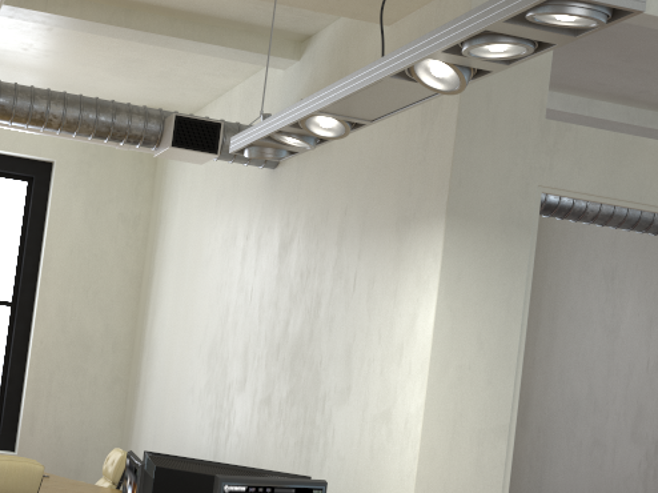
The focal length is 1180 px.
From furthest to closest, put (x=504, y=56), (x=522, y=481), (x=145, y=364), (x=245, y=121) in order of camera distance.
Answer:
(x=522, y=481) → (x=145, y=364) → (x=245, y=121) → (x=504, y=56)

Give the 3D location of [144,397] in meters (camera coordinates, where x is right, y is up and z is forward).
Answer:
(-1.94, -1.60, 12.39)

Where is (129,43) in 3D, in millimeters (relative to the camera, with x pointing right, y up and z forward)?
(-1675, 1722, 9988)

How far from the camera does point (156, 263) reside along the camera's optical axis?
12.8 m

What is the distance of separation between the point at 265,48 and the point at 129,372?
5.00 meters

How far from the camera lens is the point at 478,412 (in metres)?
6.94

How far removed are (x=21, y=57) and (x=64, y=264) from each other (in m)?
2.97

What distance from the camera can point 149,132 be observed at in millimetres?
9212

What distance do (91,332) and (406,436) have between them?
22.3 feet

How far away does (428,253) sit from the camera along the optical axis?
7073 millimetres

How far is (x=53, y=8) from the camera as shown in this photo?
8850 millimetres

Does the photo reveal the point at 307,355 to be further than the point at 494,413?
Yes

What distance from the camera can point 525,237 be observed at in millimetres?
7141

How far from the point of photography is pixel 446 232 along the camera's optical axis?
695 cm

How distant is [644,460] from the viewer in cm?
1251

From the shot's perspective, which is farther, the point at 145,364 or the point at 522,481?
the point at 522,481

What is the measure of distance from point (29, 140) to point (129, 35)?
4.07 meters

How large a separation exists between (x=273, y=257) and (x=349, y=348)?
1774 millimetres

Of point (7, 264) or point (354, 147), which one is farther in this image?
point (7, 264)

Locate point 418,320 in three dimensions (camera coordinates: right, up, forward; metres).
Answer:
(0.50, -0.43, 7.04)

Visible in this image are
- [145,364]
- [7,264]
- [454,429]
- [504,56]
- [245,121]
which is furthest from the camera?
[7,264]

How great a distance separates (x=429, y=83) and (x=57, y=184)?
8.98 m

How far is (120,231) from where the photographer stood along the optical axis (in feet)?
43.4
